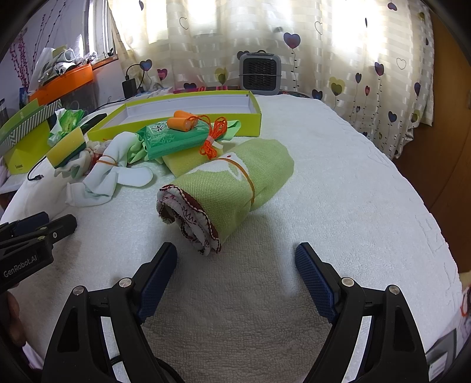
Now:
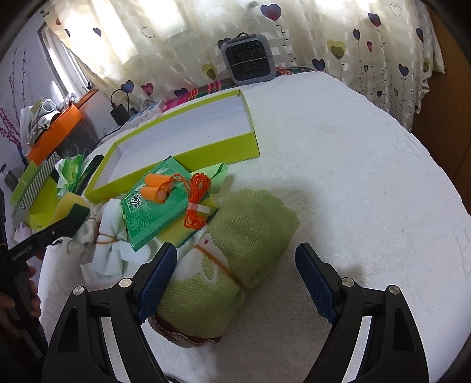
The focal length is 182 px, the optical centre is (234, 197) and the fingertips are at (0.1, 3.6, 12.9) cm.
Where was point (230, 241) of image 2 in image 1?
[251, 159]
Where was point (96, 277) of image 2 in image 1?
[81, 196]
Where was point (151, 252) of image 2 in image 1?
[153, 178]
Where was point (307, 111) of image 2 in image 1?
[301, 120]
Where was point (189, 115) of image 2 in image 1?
[201, 100]
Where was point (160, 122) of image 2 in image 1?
[173, 98]
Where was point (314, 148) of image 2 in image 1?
[304, 141]
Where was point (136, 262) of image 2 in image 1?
[132, 186]
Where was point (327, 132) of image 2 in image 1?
[316, 135]
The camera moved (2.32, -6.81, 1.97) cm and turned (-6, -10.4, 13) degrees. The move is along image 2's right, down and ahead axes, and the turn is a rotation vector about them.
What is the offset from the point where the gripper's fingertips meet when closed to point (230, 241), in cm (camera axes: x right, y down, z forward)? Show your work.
Same point in image 1: (251, 159)
Lens distortion: small
Without the rotation = (251, 159) rotated by (6, 10.4, -13) degrees = (274, 130)
Parallax in y = 130 - 241 = -111 px
Pixels from centre = 130 - 197 = -67 px
Depth = (focal length * move down - pixels from centre * move ahead) / parallax = (182 * (-6.81) - (-67) * 1.97) / (-111) = (-1239.42 - (-131.99)) / (-111) = -1107.43 / (-111) = 10.0 cm
Right of the camera = (x - centre x) * depth / focal length = (230 - 234) * 10.0 / 182 = -0.2 cm
Down from the camera = (y - centre y) * depth / focal length = (241 - 197) * 10.0 / 182 = 2.4 cm
From the fingertips = (right, down, depth) - fingertips = (-0.2, 2.4, 10.0) - (0.1, 3.6, 12.9) = (-0.3, -1.2, -2.9) cm
Would the fingertips close on that exact spot? no
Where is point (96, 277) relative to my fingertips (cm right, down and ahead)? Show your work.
Same point in image 1: (81, 196)
Lens distortion: too large to triangulate
Depth ~ 13.6 cm
Right of the camera ~ -14.5 cm
Down from the camera ~ 8.3 cm
From the fingertips = (right, down, depth) - fingertips = (-14.5, 8.3, 13.6) - (0.1, 3.6, 12.9) = (-14.6, 4.7, 0.7) cm
Would the fingertips close on that exact spot? no
